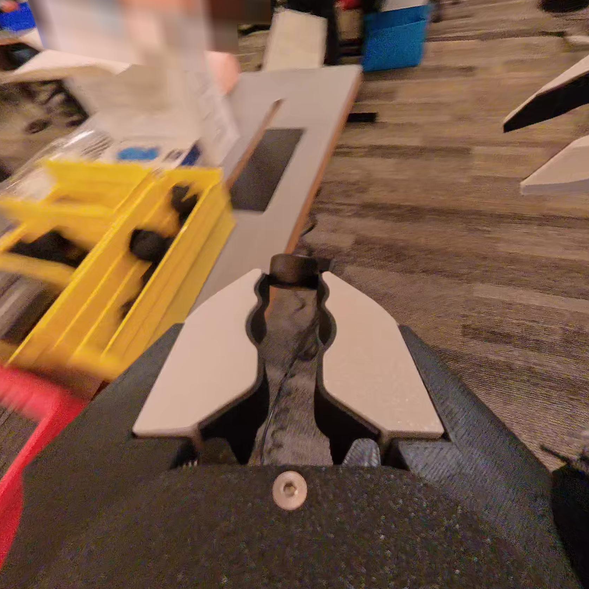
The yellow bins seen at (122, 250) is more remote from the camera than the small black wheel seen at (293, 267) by 0.25 meters.
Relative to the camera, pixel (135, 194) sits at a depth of 0.41 meters.
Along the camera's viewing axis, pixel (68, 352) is 0.34 meters out.
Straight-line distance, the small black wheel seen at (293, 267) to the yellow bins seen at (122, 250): 0.34 meters.
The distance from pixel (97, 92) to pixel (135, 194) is 0.31 meters.
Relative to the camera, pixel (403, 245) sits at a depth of 1.35 meters.
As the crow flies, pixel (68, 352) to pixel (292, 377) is 0.85 meters.
